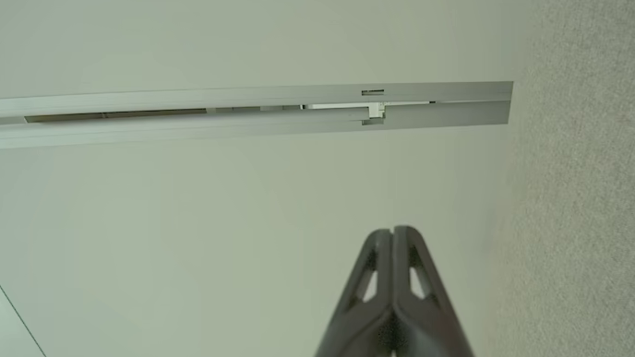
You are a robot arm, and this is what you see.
* **point (65,108) distance to camera:** 30 in.
* **closest between point (86,303) and point (418,329):** Point (418,329).
* **direct distance point (551,119)–point (418,329):** 10 in.
